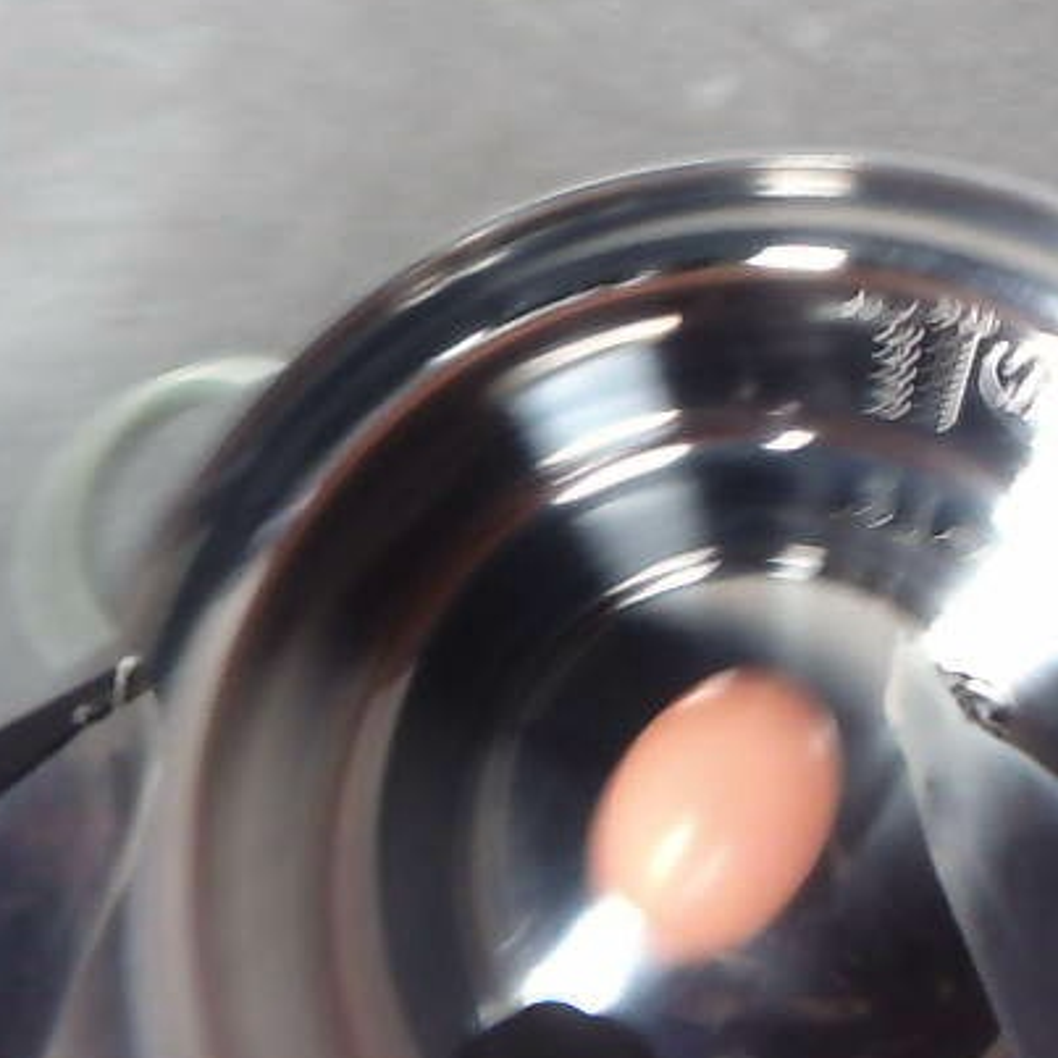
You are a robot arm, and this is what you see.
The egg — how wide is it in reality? approximately 55 mm
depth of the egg approximately 231 mm
